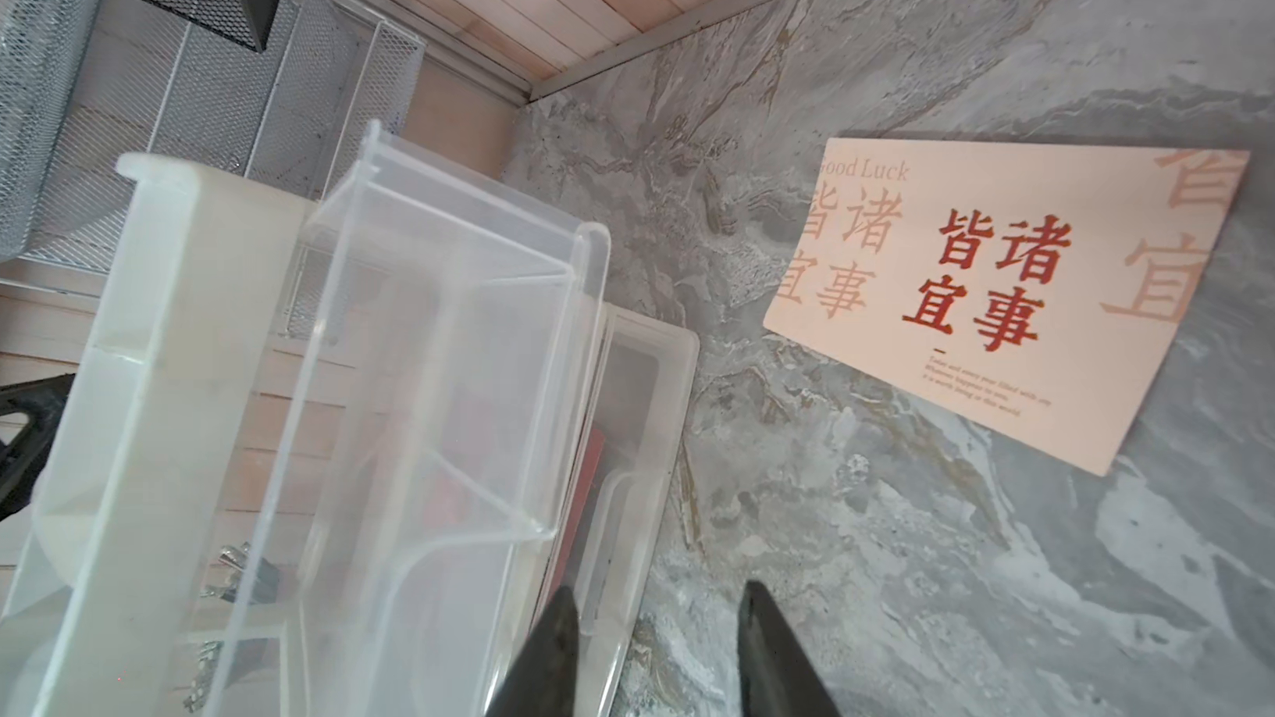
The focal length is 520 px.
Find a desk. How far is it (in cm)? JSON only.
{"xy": [1161, 626], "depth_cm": 13.8}
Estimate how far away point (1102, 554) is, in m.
0.15
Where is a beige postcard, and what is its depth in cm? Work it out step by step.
Pixel: (997, 292)
Opposite edges: (821, 167), (1181, 317)
Size in the image = sqrt((1181 - 821)^2 + (317 - 167)^2) = 390 px
True size ≈ 14.6 cm
Depth = focal length * true size / size in the image = 520 * 14.6 / 390 = 19.5 cm
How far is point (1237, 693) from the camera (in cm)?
12.6
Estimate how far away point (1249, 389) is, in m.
0.14
